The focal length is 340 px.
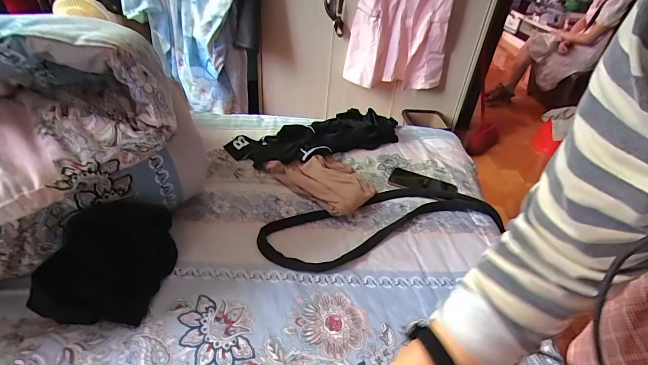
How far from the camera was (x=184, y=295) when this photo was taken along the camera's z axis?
1.868ft

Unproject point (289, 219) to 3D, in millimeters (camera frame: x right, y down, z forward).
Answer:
(-72, 77, 720)

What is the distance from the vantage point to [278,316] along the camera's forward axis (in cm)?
56.3

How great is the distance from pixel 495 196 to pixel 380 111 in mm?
813

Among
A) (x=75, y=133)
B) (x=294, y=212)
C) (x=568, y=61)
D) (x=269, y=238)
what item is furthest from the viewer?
(x=568, y=61)

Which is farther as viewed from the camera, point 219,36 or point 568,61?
point 568,61

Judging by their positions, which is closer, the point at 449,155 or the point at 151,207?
the point at 151,207

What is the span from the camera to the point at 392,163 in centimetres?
94.2

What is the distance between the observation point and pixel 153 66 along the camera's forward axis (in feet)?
1.722

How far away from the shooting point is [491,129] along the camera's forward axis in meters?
2.040

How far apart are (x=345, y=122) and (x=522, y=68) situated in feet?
6.288

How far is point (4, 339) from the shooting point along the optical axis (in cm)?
49.2

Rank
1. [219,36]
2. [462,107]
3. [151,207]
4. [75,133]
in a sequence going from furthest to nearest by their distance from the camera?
[462,107], [219,36], [151,207], [75,133]

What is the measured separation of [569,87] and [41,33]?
2.572 m

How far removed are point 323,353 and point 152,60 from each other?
0.522m

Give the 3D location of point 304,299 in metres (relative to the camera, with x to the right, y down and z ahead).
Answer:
(-0.033, 0.201, 0.591)

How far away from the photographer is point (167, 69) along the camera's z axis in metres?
1.689

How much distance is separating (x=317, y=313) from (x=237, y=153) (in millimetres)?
484

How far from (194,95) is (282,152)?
1078 mm

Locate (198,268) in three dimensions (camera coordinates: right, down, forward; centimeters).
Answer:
(-22.5, 15.4, 61.5)

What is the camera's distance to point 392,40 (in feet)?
5.242

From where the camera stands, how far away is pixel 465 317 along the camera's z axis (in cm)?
34.4

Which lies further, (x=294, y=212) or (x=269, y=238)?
(x=294, y=212)
